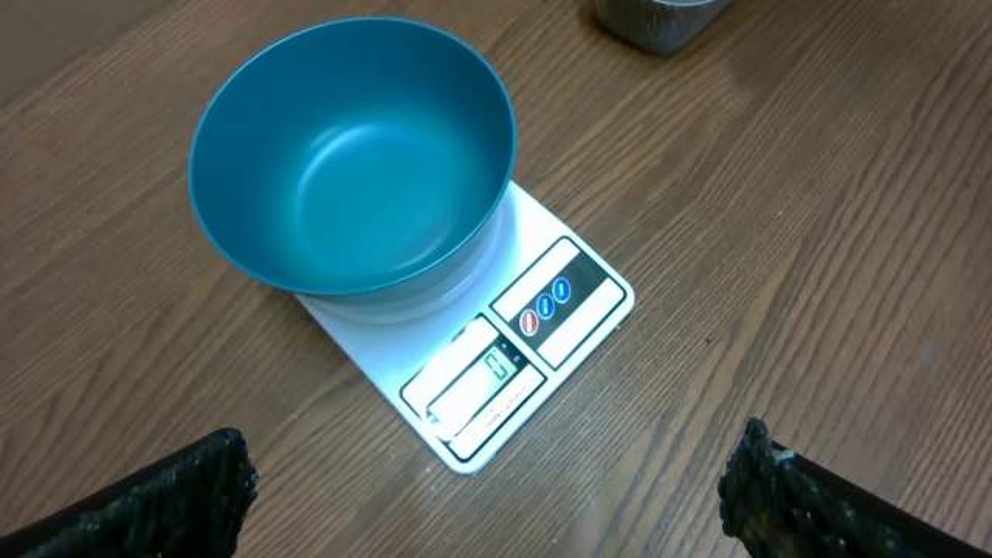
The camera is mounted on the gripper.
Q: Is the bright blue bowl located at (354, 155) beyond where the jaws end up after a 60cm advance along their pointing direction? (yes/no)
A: no
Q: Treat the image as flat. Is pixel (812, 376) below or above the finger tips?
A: above
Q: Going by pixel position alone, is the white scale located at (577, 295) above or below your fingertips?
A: above
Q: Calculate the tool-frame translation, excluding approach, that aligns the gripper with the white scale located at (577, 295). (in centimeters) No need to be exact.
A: right: 5cm; down: 7cm
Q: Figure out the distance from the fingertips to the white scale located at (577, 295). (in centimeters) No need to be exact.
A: 22cm
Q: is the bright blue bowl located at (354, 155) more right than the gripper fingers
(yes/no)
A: no
